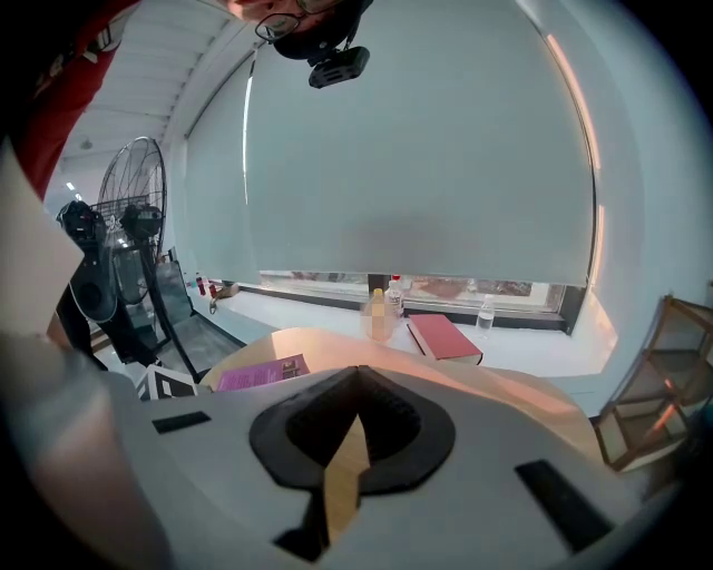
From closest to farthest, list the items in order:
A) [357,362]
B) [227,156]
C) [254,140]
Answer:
[357,362], [254,140], [227,156]

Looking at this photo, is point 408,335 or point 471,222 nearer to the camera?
point 471,222

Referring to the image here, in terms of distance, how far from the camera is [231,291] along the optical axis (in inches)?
50.05

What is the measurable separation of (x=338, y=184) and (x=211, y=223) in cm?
143.6

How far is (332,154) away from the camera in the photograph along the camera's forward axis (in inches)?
23.93

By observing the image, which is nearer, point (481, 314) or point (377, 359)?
point (377, 359)

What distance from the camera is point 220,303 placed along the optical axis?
1.12 meters

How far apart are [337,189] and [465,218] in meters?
0.51

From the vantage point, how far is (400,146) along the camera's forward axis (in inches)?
19.76

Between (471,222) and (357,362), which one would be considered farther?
(471,222)

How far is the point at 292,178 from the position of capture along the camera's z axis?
2.373 feet

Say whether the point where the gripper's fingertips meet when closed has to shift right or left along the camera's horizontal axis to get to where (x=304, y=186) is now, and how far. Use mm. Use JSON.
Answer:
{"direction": "left", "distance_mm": 249}

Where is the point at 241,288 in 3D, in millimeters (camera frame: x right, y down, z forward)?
(-1115, 76, 1398)

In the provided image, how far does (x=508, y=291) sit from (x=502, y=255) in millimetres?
412

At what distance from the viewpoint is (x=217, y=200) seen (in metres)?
1.09

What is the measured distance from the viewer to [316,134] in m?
0.60

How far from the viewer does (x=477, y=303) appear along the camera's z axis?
29.25 inches

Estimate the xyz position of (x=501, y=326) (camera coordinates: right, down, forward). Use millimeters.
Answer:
(640, 207, 610)

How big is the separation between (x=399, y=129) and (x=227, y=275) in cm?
165.6

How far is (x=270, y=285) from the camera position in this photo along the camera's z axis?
4.164 feet

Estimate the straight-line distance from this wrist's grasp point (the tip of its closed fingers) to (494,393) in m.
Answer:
0.41

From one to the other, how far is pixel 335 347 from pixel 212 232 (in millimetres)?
1652

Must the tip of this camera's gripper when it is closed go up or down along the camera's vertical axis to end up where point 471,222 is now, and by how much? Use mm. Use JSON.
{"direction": "up", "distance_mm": 252}

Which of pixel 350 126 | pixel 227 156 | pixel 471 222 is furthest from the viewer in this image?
pixel 227 156

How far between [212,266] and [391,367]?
198.5cm

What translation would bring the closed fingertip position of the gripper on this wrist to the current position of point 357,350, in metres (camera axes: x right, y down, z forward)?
(0.000, 0.163, 0.394)

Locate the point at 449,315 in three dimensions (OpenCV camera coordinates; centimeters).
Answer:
(41.2, 16.0, 70.9)
